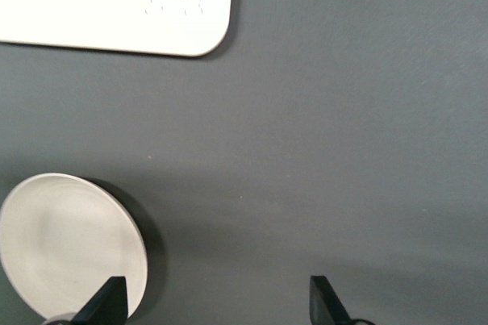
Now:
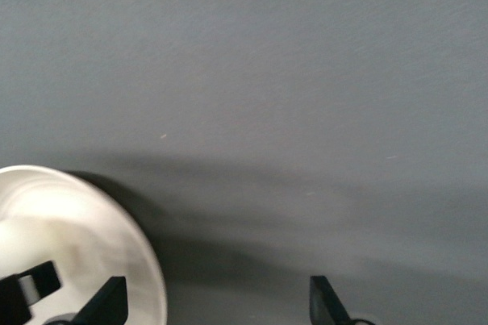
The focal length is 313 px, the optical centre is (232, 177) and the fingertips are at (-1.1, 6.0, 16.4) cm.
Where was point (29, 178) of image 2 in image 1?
[58, 181]
